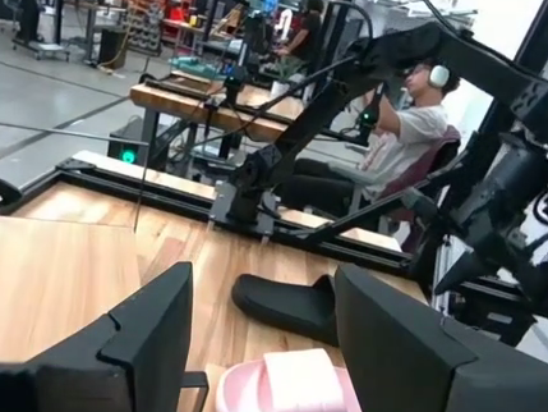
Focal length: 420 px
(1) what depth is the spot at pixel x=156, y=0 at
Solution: From the lens, the spot at pixel x=156, y=0 is about 4.81 meters away.
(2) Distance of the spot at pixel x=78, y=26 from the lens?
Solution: The distance between the lens and the spot at pixel x=78, y=26 is 5.20 meters.
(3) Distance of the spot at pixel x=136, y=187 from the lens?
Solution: In camera coordinates, the spot at pixel x=136, y=187 has a depth of 0.84 meters.
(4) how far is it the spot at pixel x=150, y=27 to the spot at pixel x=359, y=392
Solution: Straight-line distance, the spot at pixel x=150, y=27 to the spot at pixel x=359, y=392: 5.51 meters.
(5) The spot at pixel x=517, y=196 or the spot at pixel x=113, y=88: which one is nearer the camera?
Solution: Comparing how far the spot at pixel x=517, y=196 and the spot at pixel x=113, y=88 are from the camera, the nearer is the spot at pixel x=517, y=196.
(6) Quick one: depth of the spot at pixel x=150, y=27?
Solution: The distance from the camera to the spot at pixel x=150, y=27 comes out to 4.90 meters.
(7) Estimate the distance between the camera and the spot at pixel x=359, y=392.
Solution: The photo places the spot at pixel x=359, y=392 at a depth of 0.09 meters.
